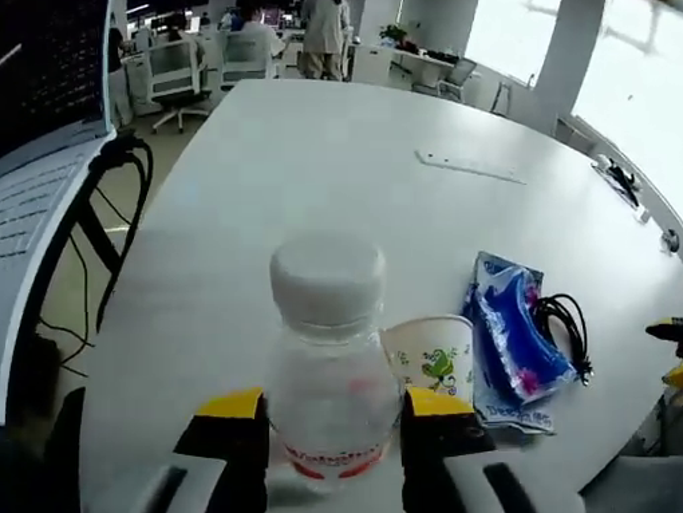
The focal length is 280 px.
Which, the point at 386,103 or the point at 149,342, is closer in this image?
the point at 149,342

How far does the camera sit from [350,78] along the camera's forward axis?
8.860ft

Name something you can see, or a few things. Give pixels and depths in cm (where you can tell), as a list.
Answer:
- coiled black cable (569, 326)
- blue plastic packet (512, 344): 22.9 cm
- flat white strip (470, 166): 53.0 cm
- clear water bottle (328, 370)
- paper cup (430, 359): 17.9 cm
- round white table (300, 176): 41.0 cm

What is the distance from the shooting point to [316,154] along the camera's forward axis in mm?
462

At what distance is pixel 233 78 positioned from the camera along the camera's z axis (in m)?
2.015

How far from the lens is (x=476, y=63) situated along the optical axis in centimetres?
225.7

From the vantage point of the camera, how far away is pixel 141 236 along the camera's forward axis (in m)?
0.291

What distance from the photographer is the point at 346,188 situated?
0.401m

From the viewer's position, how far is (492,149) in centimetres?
64.5

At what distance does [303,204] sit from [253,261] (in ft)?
0.374

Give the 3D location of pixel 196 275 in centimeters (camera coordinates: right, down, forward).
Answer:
(-15.2, 1.9, 26.7)

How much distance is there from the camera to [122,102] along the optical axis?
1.999 m

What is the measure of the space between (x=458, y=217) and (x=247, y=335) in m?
0.331

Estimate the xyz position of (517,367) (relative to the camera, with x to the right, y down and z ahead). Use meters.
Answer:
(0.168, 0.103, 0.215)

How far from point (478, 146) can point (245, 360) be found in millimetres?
714

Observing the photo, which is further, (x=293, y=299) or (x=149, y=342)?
(x=149, y=342)

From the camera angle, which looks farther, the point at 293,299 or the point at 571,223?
the point at 571,223

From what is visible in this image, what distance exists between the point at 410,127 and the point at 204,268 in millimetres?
572
